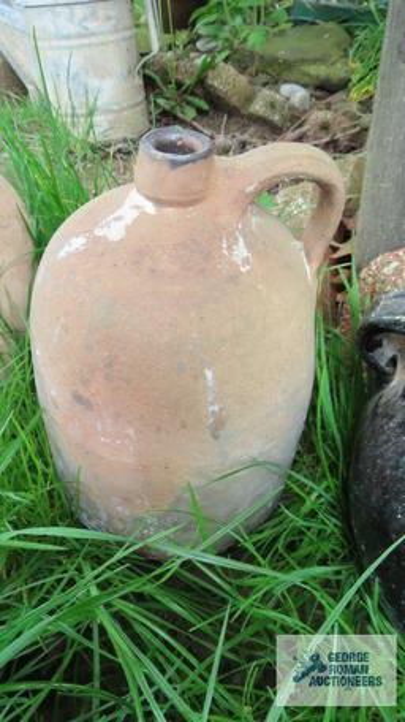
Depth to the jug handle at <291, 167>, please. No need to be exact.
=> Its depth is about 869 mm.
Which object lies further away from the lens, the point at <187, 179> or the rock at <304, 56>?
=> That's the rock at <304, 56>.
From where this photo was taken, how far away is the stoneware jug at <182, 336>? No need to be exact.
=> Its depth is about 834 mm.
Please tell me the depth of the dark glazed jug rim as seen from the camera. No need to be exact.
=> Somewhere near 861 mm.
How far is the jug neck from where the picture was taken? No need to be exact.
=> 823 mm from the camera.
